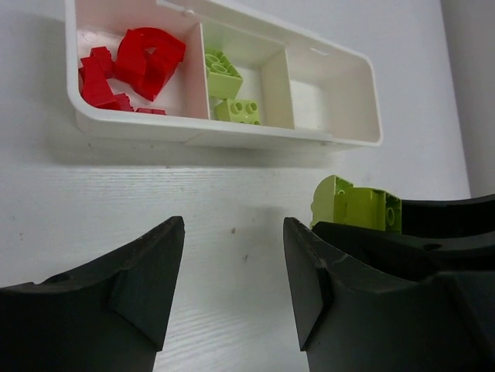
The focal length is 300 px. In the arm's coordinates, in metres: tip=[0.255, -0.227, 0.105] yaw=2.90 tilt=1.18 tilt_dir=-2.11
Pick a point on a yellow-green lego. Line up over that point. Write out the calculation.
Yellow-green lego: at (343, 203)
Spot straight below the gripper: (163, 233)
Gap right in the picture ≈ 0.093 m
Gap up in the picture ≈ 0.019 m
Picture right, in the arm's axes = (cos(yaw), sin(yaw)) = (cos(2.90), sin(2.90)) = (-0.971, 0.239)
Picture up, in the arm's axes = (-sin(yaw), cos(yaw)) = (-0.239, -0.971)
Move = gap right × picture right + gap up × picture up = 0.093 × (-0.971, 0.239) + 0.019 × (-0.239, -0.971) = (-0.095, 0.004) m
New position = tip + move = (0.255, -0.227) + (-0.095, 0.004) = (0.160, -0.223) m
Distance to move = √((-0.095)² + 0.004²) = 0.095 m
Lined up before moving (within 0.02 m)? 0.095 ≥ 0.02, so no
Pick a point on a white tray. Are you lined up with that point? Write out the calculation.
White tray: at (312, 85)
Spot straight below the gripper: (163, 233)
Gap right in the picture ≈ 0.163 m
Gap up in the picture ≈ 0.173 m
Picture right, in the arm's axes = (cos(yaw), sin(yaw)) = (cos(2.90), sin(2.90)) = (-0.971, 0.239)
Picture up, in the arm's axes = (-sin(yaw), cos(yaw)) = (-0.239, -0.971)
Move = gap right × picture right + gap up × picture up = 0.163 × (-0.971, 0.239) + 0.173 × (-0.239, -0.971) = (-0.200, -0.129) m
New position = tip + move = (0.255, -0.227) + (-0.200, -0.129) = (0.055, -0.356) m
Distance to move = √((-0.200)² + (-0.129)²) = 0.238 m
Lined up (within 0.02 m)? 0.238 ≥ 0.02, so no
